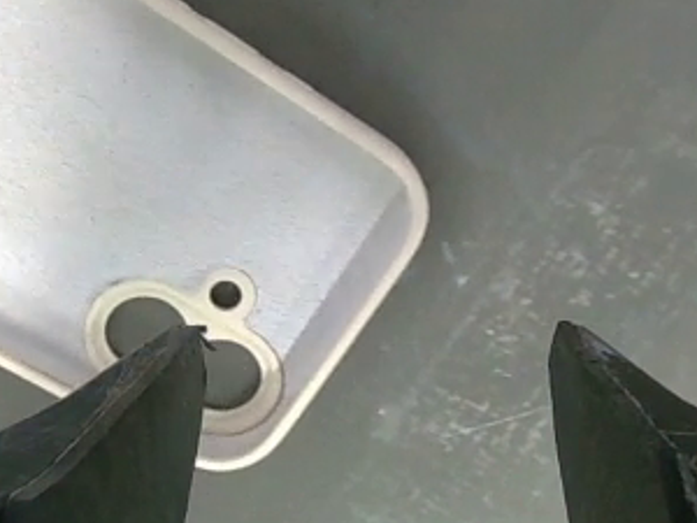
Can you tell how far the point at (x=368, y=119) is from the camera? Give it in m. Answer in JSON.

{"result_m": 0.175}

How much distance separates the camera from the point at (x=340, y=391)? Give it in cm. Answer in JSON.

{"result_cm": 19.3}

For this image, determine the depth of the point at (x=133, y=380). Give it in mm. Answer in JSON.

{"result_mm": 118}

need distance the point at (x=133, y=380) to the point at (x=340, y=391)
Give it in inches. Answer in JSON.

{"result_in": 3.2}

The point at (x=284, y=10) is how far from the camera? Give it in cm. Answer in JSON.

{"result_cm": 16.8}

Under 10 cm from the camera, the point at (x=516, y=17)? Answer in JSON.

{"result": false}

